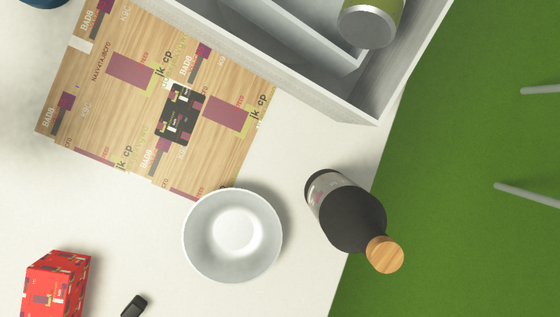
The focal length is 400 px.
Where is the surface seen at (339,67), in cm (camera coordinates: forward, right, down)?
(52.5, 7.7, -11.8)

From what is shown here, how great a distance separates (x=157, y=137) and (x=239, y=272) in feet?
0.82

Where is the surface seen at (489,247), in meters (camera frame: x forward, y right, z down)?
(1.634, 0.844, 0.359)

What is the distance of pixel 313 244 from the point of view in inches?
26.38

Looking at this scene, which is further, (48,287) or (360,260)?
(360,260)

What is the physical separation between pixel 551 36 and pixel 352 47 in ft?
4.58

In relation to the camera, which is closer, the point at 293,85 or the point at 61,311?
the point at 293,85

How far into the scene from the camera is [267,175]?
0.65m

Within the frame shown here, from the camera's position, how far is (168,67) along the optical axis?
2.037 ft

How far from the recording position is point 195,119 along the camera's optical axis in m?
0.63

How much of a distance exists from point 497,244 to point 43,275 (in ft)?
5.33

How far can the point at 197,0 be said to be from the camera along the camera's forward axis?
61.0 centimetres

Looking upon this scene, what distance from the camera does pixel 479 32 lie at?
153.2 cm

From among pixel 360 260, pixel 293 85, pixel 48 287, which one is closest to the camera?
pixel 293 85

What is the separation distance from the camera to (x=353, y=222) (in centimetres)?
43.1

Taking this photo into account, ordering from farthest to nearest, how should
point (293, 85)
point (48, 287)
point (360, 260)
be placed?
point (360, 260) → point (48, 287) → point (293, 85)

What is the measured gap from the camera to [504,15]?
153.1cm

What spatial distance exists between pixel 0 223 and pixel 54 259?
0.11 meters

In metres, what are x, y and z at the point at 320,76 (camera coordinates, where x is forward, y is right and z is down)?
(0.635, 0.064, -0.129)

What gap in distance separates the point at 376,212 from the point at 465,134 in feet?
4.24

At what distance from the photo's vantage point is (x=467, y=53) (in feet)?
5.05

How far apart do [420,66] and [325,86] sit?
1035 mm

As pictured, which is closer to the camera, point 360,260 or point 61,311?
point 61,311
